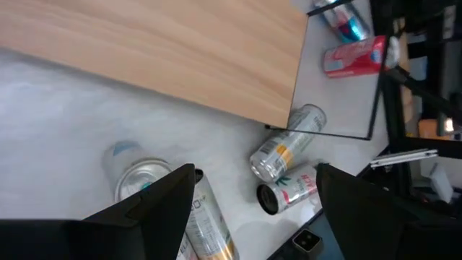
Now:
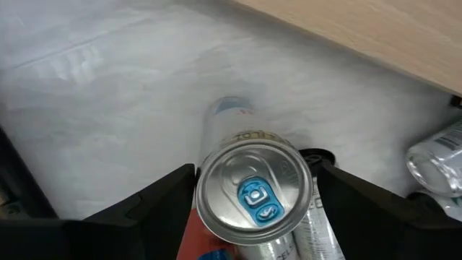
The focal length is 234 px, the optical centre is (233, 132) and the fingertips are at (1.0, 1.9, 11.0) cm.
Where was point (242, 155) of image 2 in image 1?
[137, 172]
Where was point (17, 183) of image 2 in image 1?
out of view
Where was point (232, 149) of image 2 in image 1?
[131, 171]
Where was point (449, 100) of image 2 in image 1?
[264, 126]
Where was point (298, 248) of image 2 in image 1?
[191, 243]
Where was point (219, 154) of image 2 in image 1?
[125, 174]
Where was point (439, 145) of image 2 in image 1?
[262, 153]
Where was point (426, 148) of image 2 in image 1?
[257, 156]
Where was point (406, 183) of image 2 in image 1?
[255, 179]
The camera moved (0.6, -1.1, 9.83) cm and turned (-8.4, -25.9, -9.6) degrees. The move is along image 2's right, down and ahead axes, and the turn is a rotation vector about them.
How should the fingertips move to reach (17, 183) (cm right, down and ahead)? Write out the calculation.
In image 1: out of view, so can't triangulate
Estimated depth ≈ 21.4 cm
Right of the camera ≈ -19.9 cm
Down from the camera ≈ 4.8 cm
From the fingertips = (right, down, depth) − fingertips = (-19.9, 4.8, 21.4) − (1.0, 1.9, 11.0) = (-20.9, 2.9, 10.4) cm
Is that point where the fingertips would close? no
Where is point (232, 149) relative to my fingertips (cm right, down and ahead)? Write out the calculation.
In image 1: (131, 171)
Lens distortion: small
Corrected for the turn = (131, 171) rotated by (8.4, 25.9, 9.6) degrees = (241, 127)
Parallax in y = 127 − 149 = -22 px
Pixels from centre = 127 − 132 = -5 px
Depth = (focal length × move down − pixels from centre × move ahead) / parallax = (234 × (-1.1) − (-5) × 9.83) / (-22) = (-257.4 − (-49.15)) / (-22) = -208.25 / (-22) = 9.5 cm
Right of the camera = (x − centre x) × depth / focal length = (232 − 233) × 9.5 / 234 = 0.0 cm
Down from the camera = (y − centre y) × depth / focal length = (149 − 132) × 9.5 / 234 = 0.7 cm
From the fingertips = (right, down, depth) − fingertips = (0.0, 0.7, 9.5) − (1.0, 1.9, 11.0) = (-1.0, -1.2, -1.5) cm
Is that point where the fingertips would close? maybe
